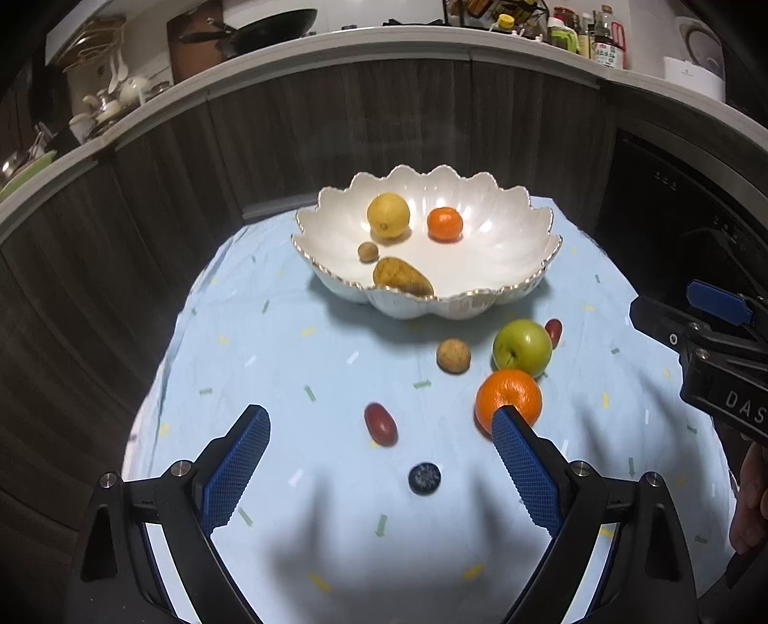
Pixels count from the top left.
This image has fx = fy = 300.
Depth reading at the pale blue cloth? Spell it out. Eleven inches
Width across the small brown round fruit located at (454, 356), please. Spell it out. One inch
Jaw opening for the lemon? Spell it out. Two inches
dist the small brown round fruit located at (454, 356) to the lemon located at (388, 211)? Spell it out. Eight inches
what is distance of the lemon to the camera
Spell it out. Thirteen inches
